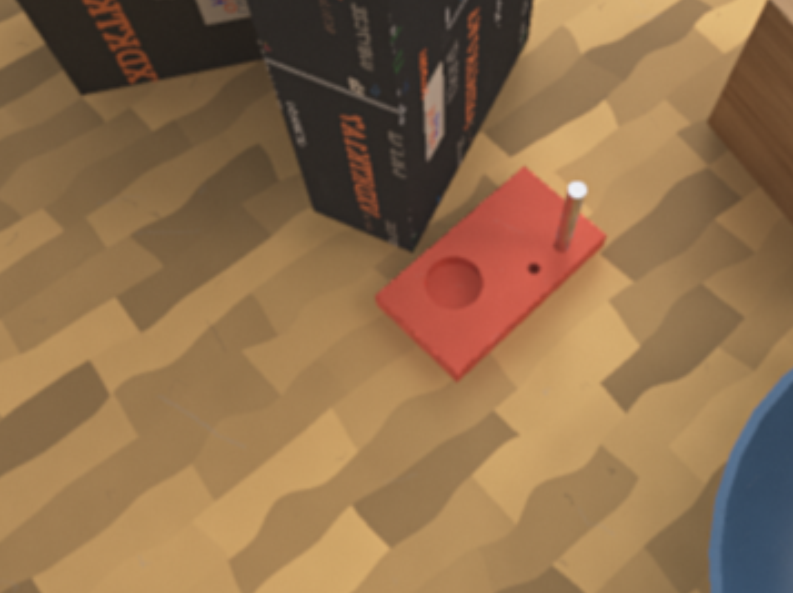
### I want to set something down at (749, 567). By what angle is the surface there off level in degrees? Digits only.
46

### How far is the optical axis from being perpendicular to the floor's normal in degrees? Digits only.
66

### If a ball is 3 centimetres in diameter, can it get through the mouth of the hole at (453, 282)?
Nope.

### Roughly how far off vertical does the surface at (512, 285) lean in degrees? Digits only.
90

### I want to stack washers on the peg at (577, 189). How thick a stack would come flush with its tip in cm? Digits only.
4

